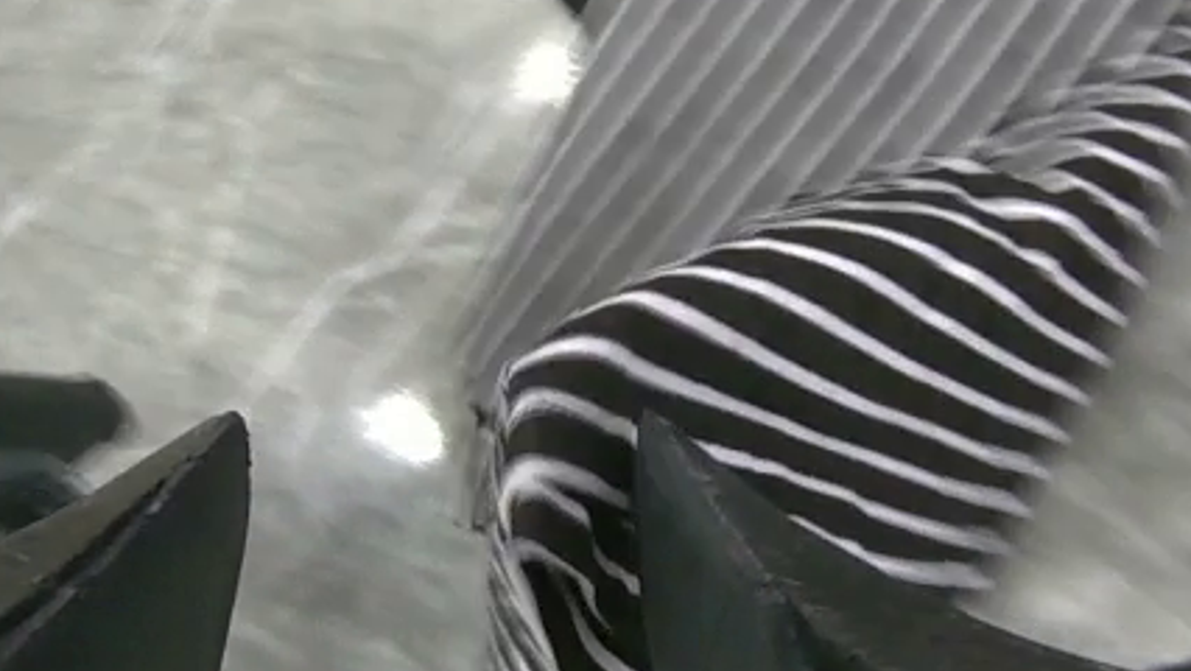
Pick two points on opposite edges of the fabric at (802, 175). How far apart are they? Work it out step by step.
Physical span ≈ 16.1 cm
Endpoints: (571, 109), (1141, 273)
Span in the image = √((1141 − 571)² + (273 − 109)²) = 593 px
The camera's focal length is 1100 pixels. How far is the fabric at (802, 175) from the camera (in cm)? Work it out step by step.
Depth = focal length × physical span ÷ span in the image = 1100 × 16.1 ÷ 593 = 29.9 cm
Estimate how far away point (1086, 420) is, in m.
0.275
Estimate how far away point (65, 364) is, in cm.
42.8
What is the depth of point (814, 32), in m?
0.311
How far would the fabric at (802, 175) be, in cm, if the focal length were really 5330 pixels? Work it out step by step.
Depth = focal length × physical span ÷ span in the image = 5330 × 16.1 ÷ 593 = 144.7 cm
